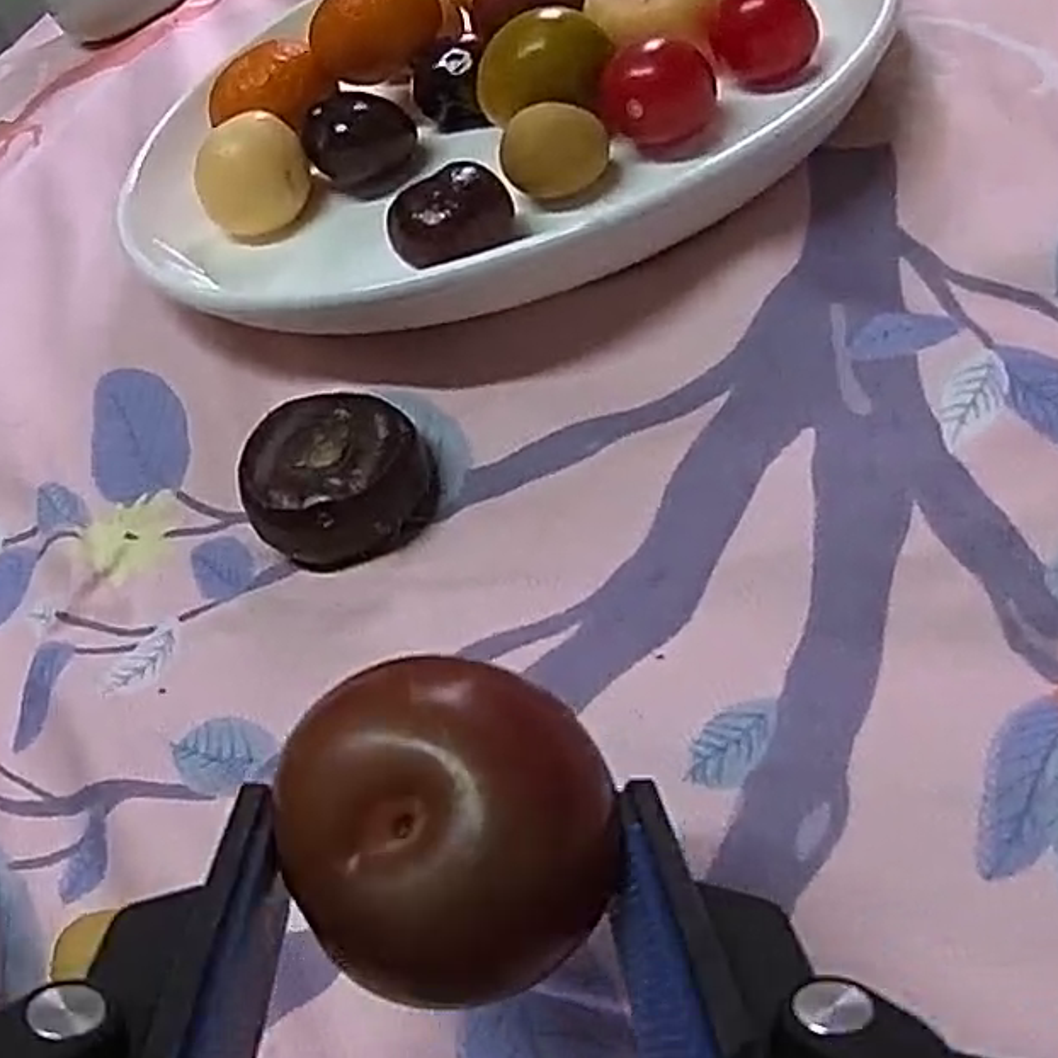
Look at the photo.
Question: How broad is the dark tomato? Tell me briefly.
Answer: Approximately 0.037 meters.

